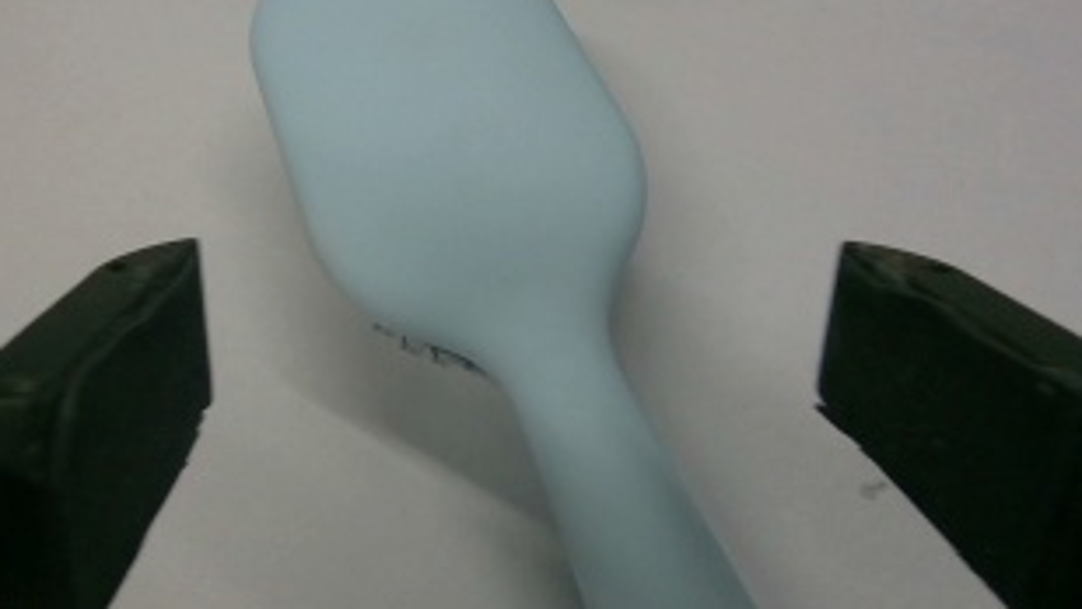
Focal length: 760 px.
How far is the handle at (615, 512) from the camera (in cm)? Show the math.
True size ≈ 2.0 cm
Endpoints: (566, 540), (676, 479)
Apparent size = √((676 - 566)² + (540 - 479)²) = 126 px
Depth = focal length · true size / apparent size = 760 · 2.0 / 126 = 12.1 cm
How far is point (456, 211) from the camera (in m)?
0.147
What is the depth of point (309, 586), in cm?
14.9
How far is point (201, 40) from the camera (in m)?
0.245
